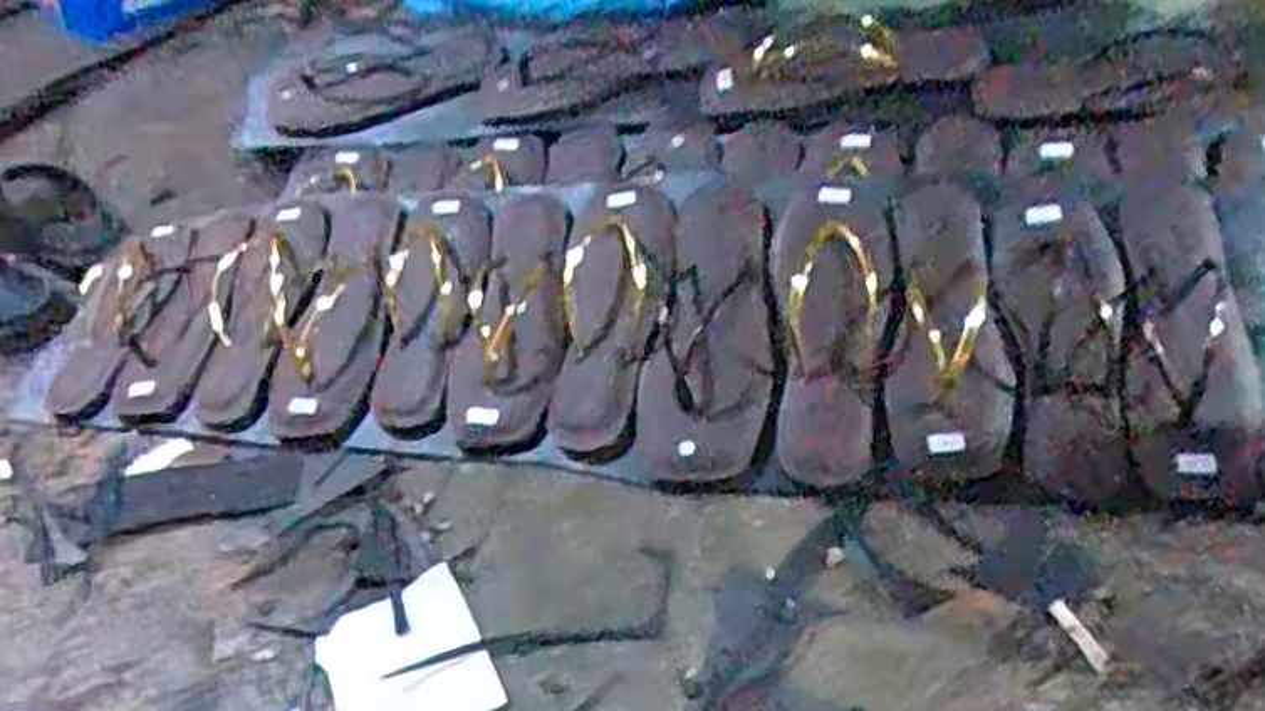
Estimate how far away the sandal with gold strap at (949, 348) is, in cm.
81.3
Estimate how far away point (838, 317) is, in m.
0.824
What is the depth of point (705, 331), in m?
0.853
